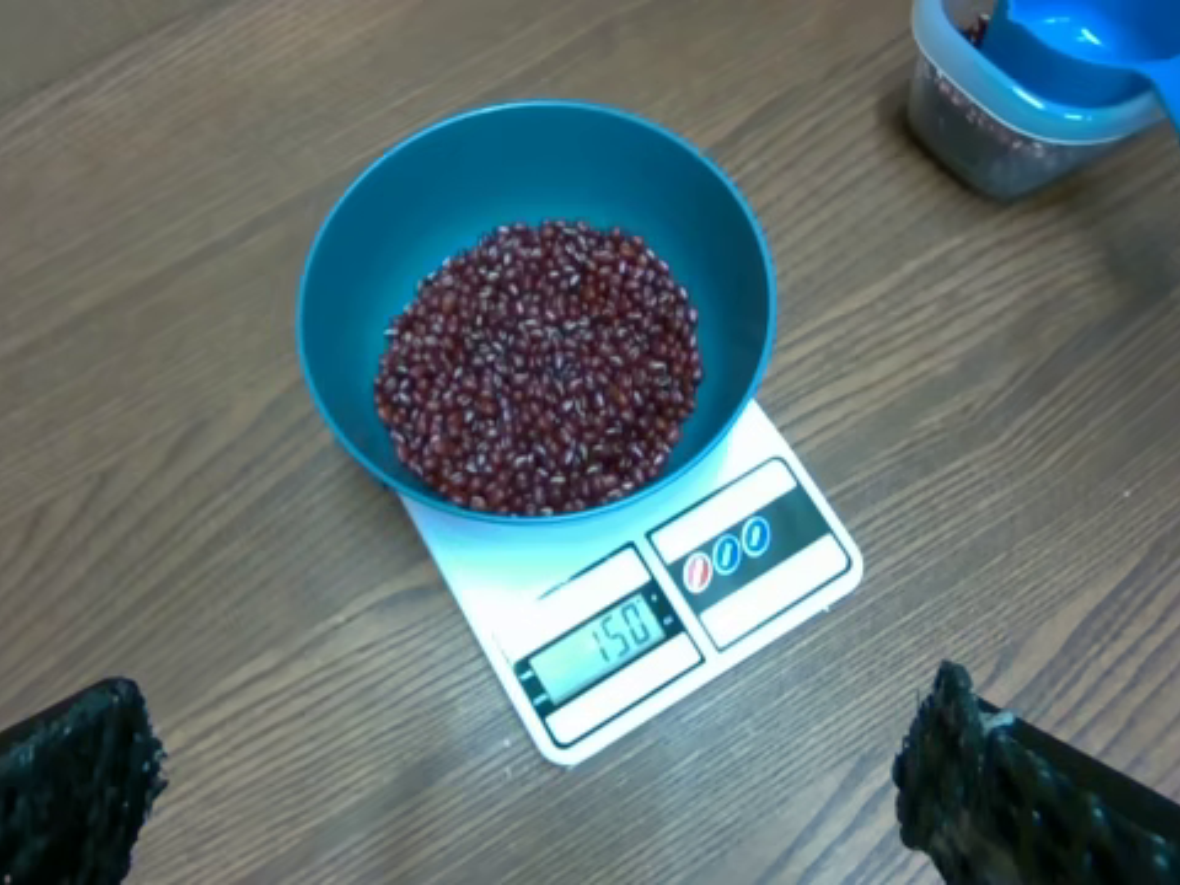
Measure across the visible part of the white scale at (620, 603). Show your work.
Actual span ≈ 15.2 cm
Edges: (477, 640), (797, 462)
Span in the image = sqrt((797 - 477)^2 + (640 - 462)^2) = 366 px
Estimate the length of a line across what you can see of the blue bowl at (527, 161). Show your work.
Actual span ≈ 16.9 cm
Edges: (298, 312), (775, 312)
Span in the image = 775 - 298 = 477 px
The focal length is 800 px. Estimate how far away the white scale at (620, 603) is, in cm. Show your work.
Distance from the camera = focal length * actual span / span in the image = 800 * 15.2 / 366 = 33.2 cm
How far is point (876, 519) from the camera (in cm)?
34.6
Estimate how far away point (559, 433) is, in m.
0.308
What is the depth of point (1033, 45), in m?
0.342
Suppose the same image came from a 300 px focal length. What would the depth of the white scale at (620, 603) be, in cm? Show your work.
Distance from the camera = focal length * actual span / span in the image = 300 * 15.2 / 366 = 12.5 cm
